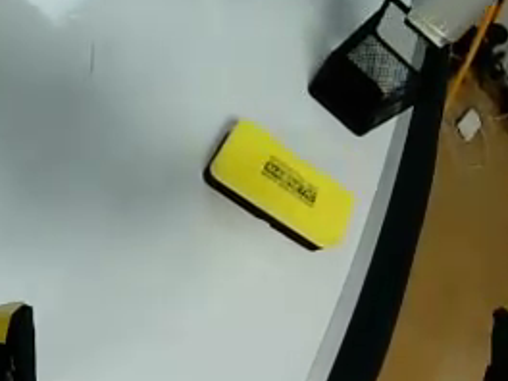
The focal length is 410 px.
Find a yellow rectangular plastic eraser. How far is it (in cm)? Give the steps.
Pixel: (256, 172)
Edge pixels: (222, 147), (345, 229)
Span in the image = sqrt((345 - 222)^2 + (229 - 147)^2) = 148 px
Physical span: about 11.1 cm
Depth = focal length * physical span / span in the image = 410 * 11.1 / 148 = 30.8 cm
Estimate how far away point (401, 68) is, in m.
0.306
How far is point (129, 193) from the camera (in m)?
0.258
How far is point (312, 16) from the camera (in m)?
0.422
